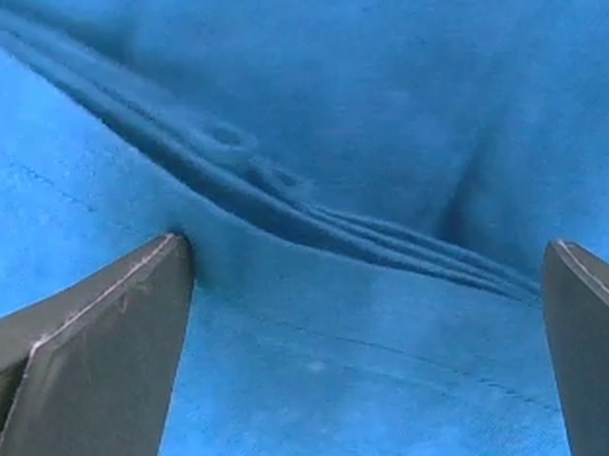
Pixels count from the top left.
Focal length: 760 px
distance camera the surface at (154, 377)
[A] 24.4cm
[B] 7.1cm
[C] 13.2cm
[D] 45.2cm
C
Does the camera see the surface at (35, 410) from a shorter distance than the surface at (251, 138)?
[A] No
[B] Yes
B
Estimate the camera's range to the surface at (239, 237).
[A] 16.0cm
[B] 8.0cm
A
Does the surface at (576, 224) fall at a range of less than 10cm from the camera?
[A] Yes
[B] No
B
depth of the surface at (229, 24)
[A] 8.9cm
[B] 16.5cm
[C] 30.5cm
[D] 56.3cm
B
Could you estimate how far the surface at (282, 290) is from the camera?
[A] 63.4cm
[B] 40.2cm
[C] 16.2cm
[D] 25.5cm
C
